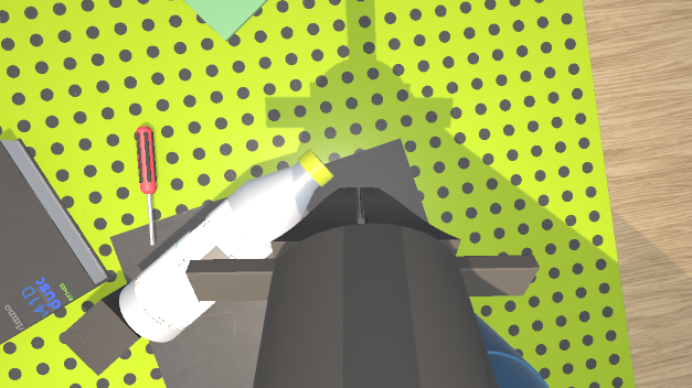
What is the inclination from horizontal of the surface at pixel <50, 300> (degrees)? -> 0
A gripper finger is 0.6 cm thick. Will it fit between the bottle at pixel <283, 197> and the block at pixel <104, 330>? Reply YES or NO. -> YES.
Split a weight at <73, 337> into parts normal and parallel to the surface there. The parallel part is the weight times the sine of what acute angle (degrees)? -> 0
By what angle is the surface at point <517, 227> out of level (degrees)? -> 0
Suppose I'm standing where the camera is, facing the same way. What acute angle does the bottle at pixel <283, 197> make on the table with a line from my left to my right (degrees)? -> 41
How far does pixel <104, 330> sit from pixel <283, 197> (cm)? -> 16.9
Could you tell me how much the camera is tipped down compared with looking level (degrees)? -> 84
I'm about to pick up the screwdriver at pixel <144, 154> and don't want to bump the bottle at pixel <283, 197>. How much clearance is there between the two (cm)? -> 1.8
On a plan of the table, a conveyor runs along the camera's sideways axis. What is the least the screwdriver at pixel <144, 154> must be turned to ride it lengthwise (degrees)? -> 87
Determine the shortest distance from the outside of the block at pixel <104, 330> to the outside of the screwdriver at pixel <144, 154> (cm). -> 3.8
